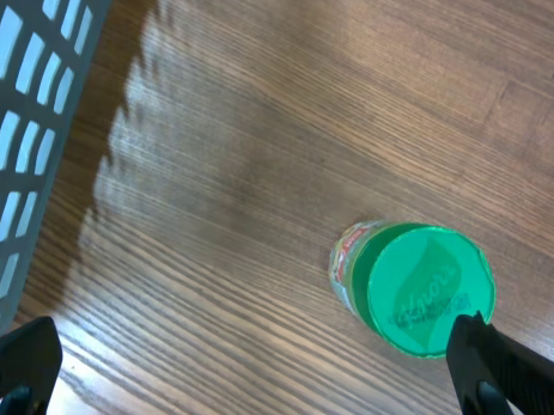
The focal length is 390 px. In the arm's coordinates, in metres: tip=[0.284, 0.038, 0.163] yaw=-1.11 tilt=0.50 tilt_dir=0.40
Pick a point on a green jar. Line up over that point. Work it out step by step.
Green jar: at (411, 273)
Where the gripper would land: (245, 261)
Error right in the picture ≈ 0.081 m
Error up in the picture ≈ 0.003 m
Picture right, in the arm's axes = (cos(yaw), sin(yaw)) = (cos(-1.11), sin(-1.11)) = (0.445, -0.896)
Picture up, in the arm's axes = (-sin(yaw), cos(yaw)) = (0.896, 0.445)
Move = error right × picture right + error up × picture up = 0.081 × (0.445, -0.896) + 0.003 × (0.896, 0.445) = (0.039, -0.071) m
Target = tip + move = (0.284, 0.038) + (0.039, -0.071) = (0.323, -0.033) m
Distance to move = √(0.039² + (-0.071)²) = 0.081 m
Lined up before moving (within 0.02 m)? 0.081 ≥ 0.02, so no
